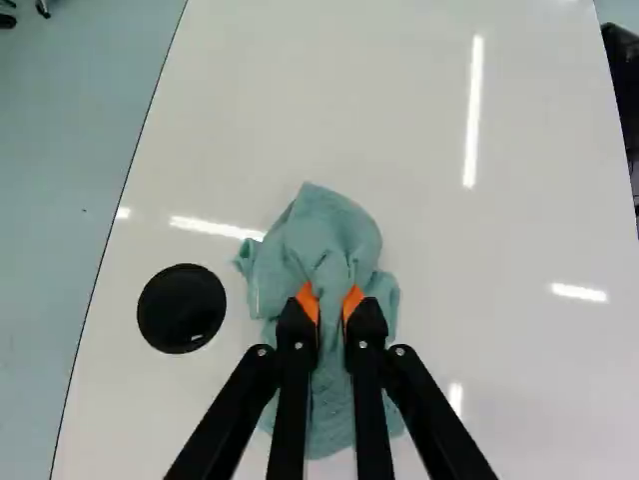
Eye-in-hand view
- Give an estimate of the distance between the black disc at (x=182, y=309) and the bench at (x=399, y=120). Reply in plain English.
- 32.5 cm
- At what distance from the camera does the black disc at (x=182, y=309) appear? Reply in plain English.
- About 24.4 cm from the camera.
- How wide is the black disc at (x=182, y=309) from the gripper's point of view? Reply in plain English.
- Around 9.2 cm, I'd say.
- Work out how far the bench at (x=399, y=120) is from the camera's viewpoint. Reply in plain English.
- About 28.8 cm from the camera.
